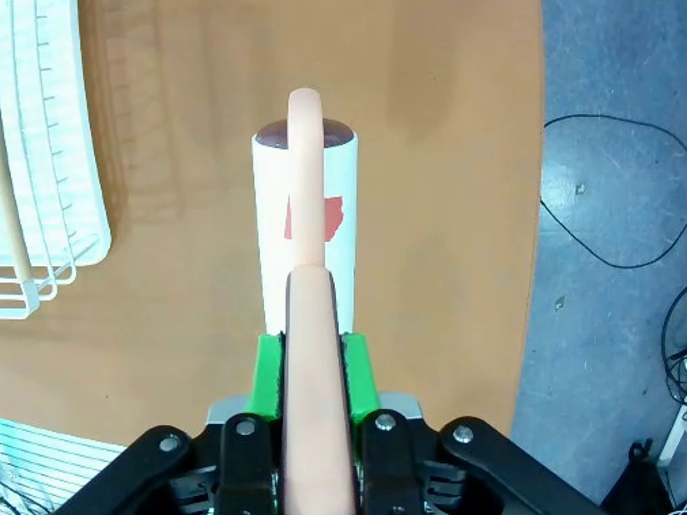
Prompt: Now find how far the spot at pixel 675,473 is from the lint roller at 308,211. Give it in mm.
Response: approximately 2152 millimetres

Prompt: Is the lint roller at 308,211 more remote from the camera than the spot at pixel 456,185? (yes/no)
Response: no

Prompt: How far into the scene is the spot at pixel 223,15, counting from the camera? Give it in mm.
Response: approximately 365 millimetres

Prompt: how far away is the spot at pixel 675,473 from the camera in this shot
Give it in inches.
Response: approximately 61.0 inches

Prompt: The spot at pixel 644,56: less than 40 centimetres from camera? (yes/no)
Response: no

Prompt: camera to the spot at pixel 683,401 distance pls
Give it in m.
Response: approximately 1.389 metres

